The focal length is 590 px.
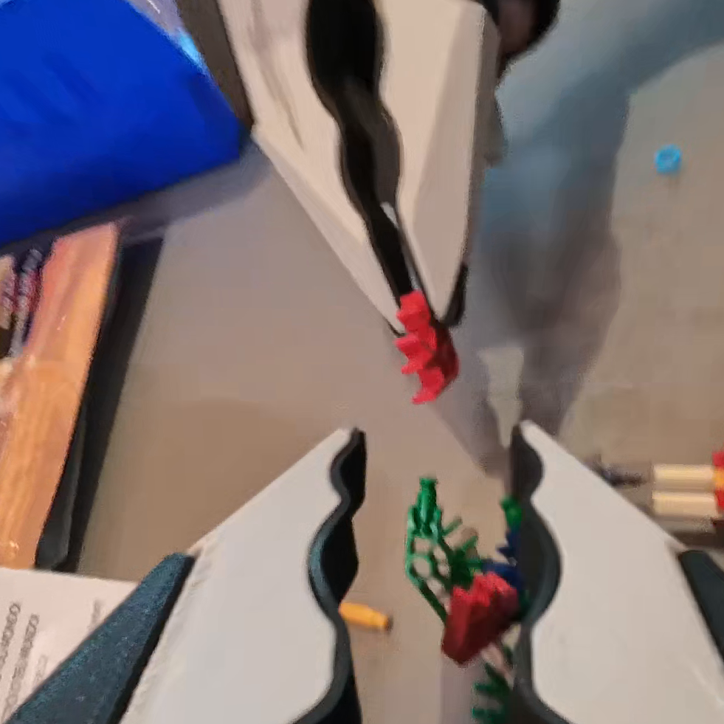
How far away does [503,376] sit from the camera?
0.731 ft

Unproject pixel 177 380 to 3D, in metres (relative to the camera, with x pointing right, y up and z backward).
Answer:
(-0.083, -0.014, -0.297)

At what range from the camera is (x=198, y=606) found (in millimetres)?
82

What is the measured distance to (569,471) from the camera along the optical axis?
0.107m

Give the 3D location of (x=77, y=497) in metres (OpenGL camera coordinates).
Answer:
(-0.129, -0.066, -0.286)

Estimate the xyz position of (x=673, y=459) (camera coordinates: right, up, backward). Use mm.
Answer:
(102, -32, -179)

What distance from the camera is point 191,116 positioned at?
0.335 meters

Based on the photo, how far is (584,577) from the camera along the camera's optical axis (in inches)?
3.14

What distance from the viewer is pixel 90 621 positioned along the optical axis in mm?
127

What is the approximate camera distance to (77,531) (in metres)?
0.275

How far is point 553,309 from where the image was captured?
228 mm

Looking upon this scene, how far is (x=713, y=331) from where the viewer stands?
0.196 meters
